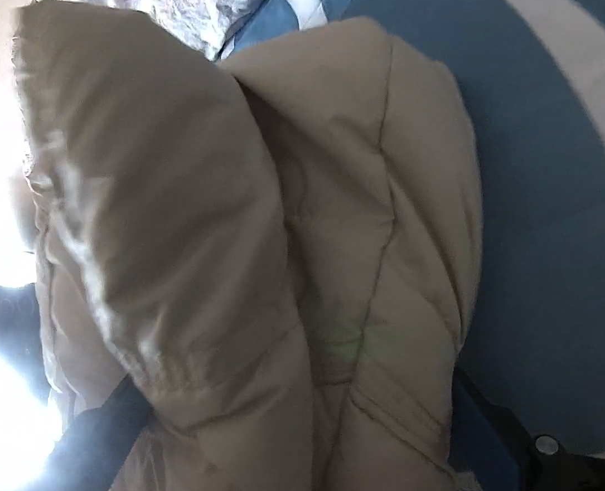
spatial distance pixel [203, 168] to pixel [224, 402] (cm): 5.8
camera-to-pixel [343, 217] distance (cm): 9.7
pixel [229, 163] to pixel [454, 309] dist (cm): 7.3
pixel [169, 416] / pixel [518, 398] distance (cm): 10.4
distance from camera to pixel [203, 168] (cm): 8.0
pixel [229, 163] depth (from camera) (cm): 8.4
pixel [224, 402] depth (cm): 7.7
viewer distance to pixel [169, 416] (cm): 7.8
